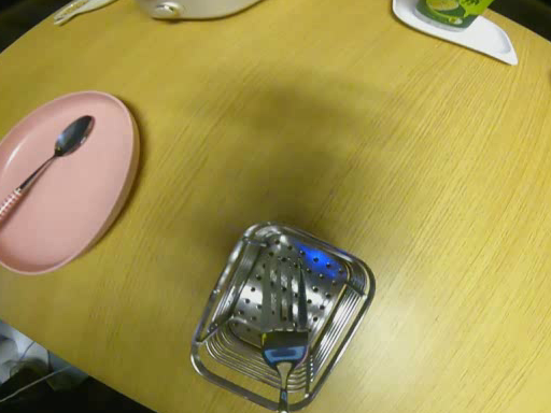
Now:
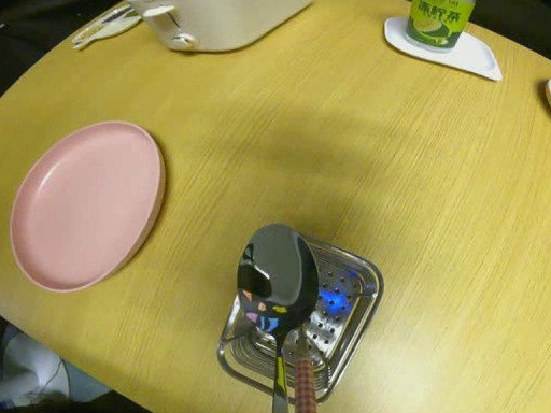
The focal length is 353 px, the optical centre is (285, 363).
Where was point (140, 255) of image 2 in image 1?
[112, 233]
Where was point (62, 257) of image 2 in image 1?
[31, 236]
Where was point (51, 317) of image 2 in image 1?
[20, 301]
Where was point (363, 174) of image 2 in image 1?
[358, 150]
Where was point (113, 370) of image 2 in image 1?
[86, 356]
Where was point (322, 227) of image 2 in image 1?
[308, 206]
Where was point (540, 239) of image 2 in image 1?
[542, 231]
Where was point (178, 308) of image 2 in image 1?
[151, 291]
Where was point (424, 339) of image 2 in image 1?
[412, 330]
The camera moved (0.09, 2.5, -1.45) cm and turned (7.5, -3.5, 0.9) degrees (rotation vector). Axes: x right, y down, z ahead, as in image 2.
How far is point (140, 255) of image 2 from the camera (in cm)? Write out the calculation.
In image 1: (112, 233)
Lens distortion: too large to triangulate
Estimated depth ≈ 28.5 cm
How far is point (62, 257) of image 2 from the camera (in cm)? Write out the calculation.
In image 1: (31, 236)
Lens distortion: too large to triangulate
Estimated depth ≈ 29.0 cm
